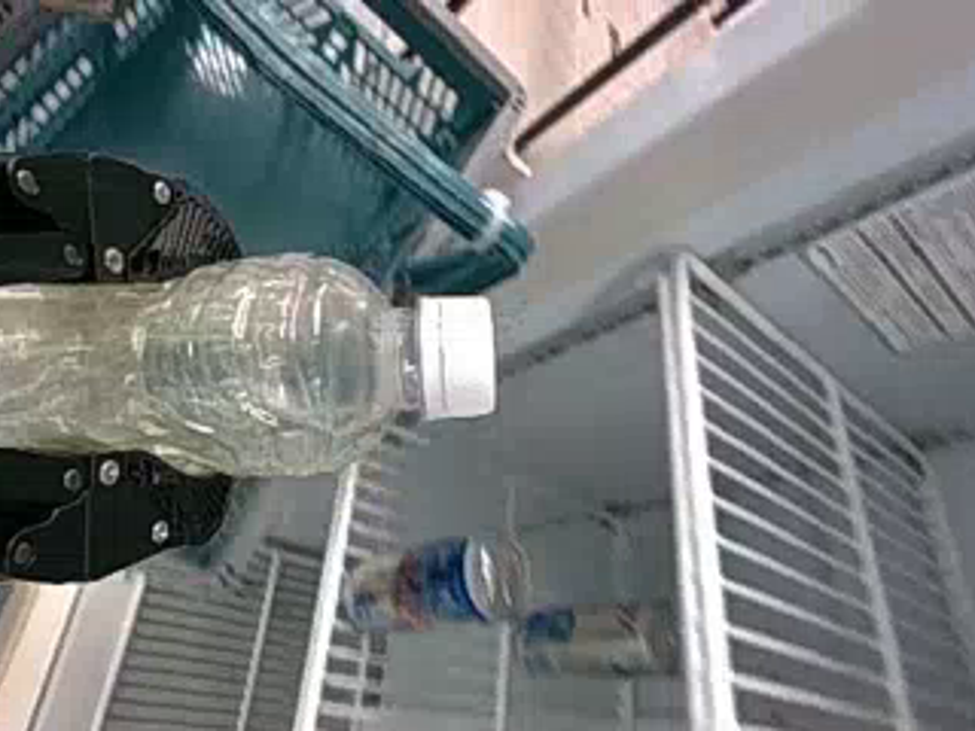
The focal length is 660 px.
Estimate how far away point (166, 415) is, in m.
0.14
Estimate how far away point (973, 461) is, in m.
0.47
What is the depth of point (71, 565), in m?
0.13
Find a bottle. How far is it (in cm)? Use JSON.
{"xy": [242, 370], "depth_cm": 14.0}
